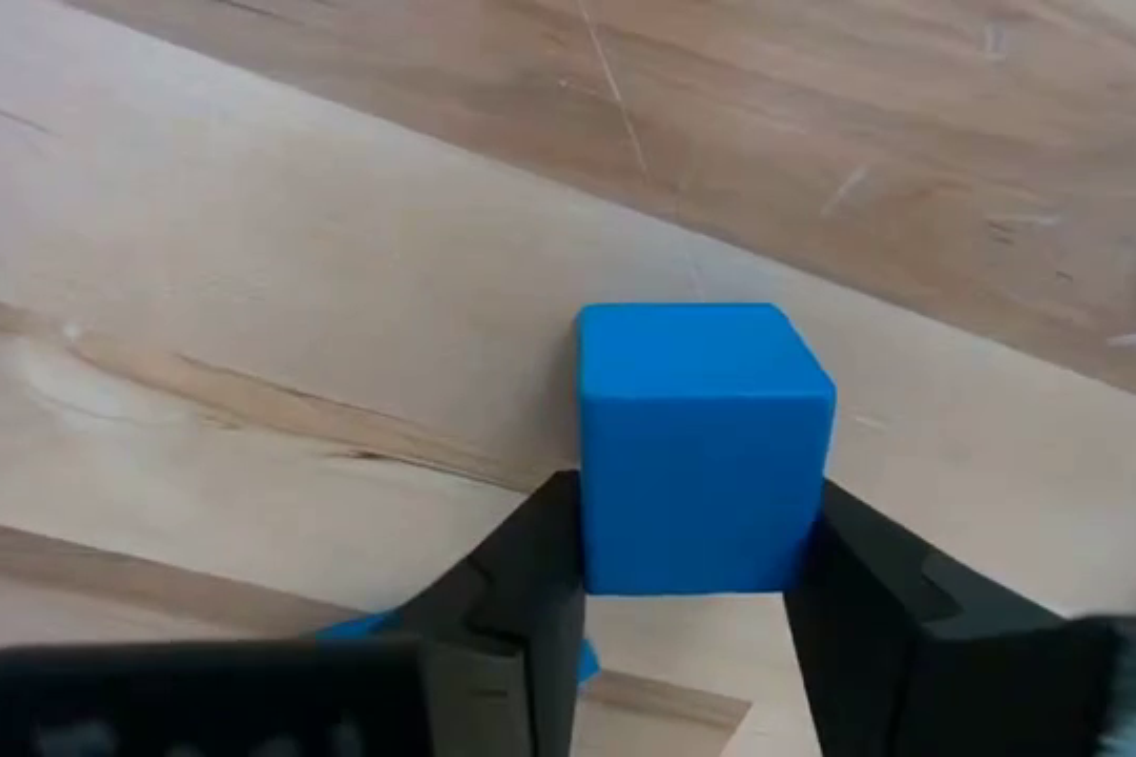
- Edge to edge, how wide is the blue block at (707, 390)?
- about 1.1 in
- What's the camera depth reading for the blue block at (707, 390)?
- about 3.1 in
